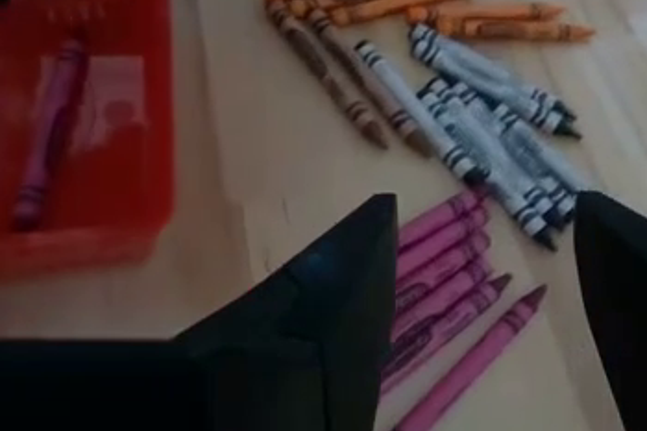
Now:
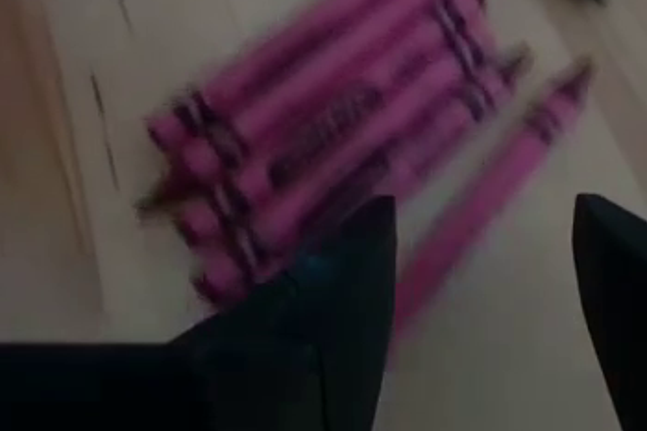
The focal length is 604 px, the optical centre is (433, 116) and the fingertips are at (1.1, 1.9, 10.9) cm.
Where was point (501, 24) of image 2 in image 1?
[497, 259]
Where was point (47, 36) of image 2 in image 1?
[241, 224]
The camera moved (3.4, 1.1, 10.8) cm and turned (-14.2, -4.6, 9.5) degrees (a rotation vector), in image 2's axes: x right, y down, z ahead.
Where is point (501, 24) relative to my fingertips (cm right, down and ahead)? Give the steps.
Match in image 1: (497, 259)
Lens distortion: small
With the camera's turn undone = (497, 259) rotated by (14.2, 4.6, -9.5) degrees = (555, 92)
Shift in y = 92 - 24 = 68 px
Pixels from centre = 92 - 116 = -24 px
Depth = (focal length × move down - pixels from centre × move ahead) / shift = (604 × 1.1 - (-24) × 10.8) / 68 = (664.4 - (-259.2)) / 68 = 923.6 / 68 = 13.6 cm
Right of the camera = (x - centre x) × depth / focal length = (501 - 433) × 13.6 / 604 = 1.5 cm
Down from the camera = (y - centre y) × depth / focal length = (24 - 116) × 13.6 / 604 = -2.1 cm
Offset = (right, down, depth) - fingertips = (1.5, -2.1, 13.6) - (1.1, 1.9, 10.9) = (0.4, -4.0, 2.7) cm
If I closed now, would that point be between the fingertips? no
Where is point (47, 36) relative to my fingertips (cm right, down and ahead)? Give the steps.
Match in image 1: (241, 224)
Lens distortion: small
With the camera's turn undone = (241, 224) rotated by (14.2, 4.6, -9.5) degrees = (304, 98)
Shift in x = 304 - 47 = 257 px
Pixels from centre = 304 - 433 = -129 px
Depth = (focal length × move right - pixels from centre × move ahead) / shift = (604 × 3.4 - (-129) × 10.8) / 257 = (2053.6 - (-1393.2)) / 257 = 3446.8 / 257 = 13.4 cm
Right of the camera = (x - centre x) × depth / focal length = (47 - 433) × 13.4 / 604 = -8.6 cm
Down from the camera = (y - centre y) × depth / focal length = (36 - 116) × 13.4 / 604 = -1.8 cm
Offset = (right, down, depth) - fingertips = (-8.6, -1.8, 13.4) - (1.1, 1.9, 10.9) = (-9.7, -3.7, 2.5) cm
If I closed now, would that point be between the fingertips? no
